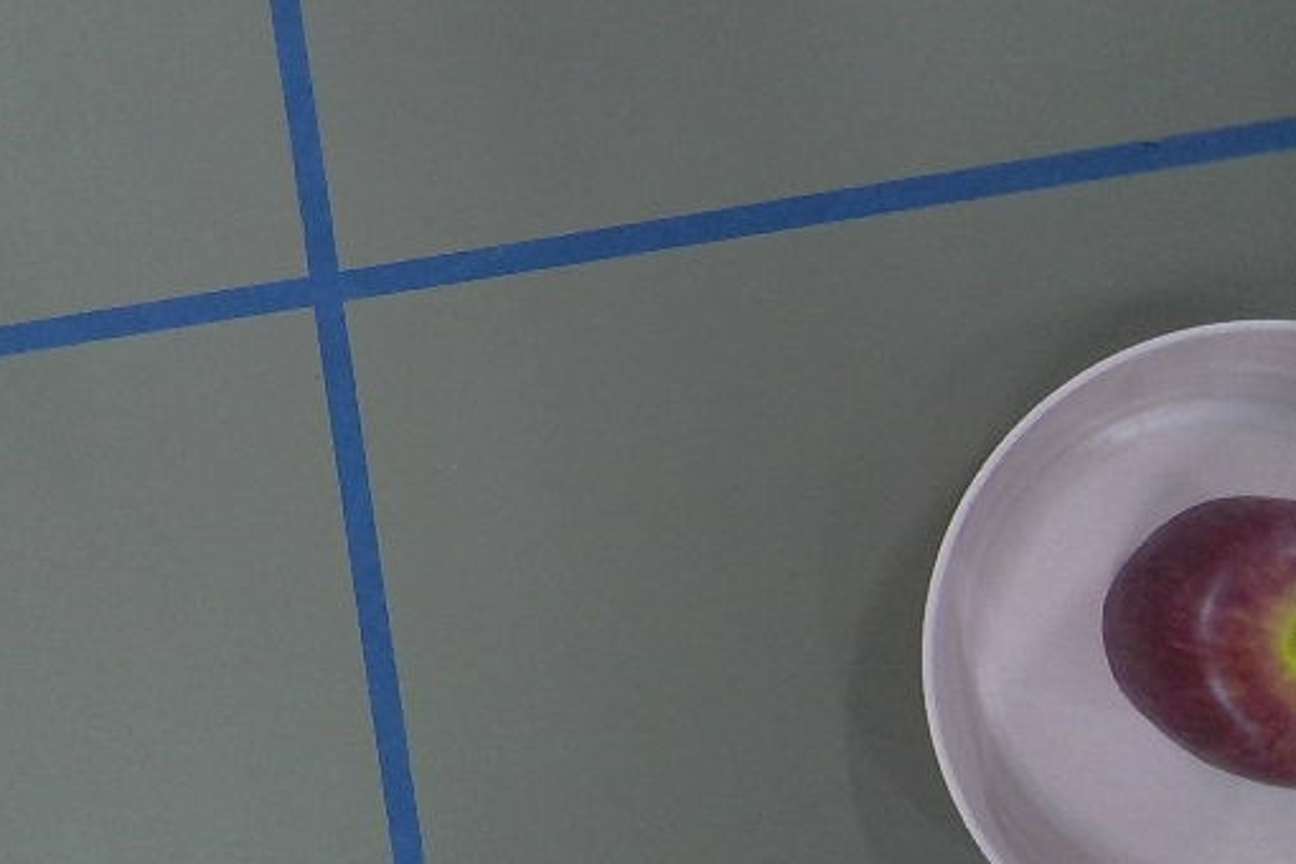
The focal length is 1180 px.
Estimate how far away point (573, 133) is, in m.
0.390
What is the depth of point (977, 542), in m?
0.365
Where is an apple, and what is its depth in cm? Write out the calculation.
Position in the image: (1215, 616)
Endpoints: (1217, 499), (1217, 766)
Span in the image = 766 - 499 = 267 px
Physical span ~ 7.3 cm
Depth = focal length * physical span / span in the image = 1180 * 7.3 / 267 = 32.3 cm
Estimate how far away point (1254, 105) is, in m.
0.373
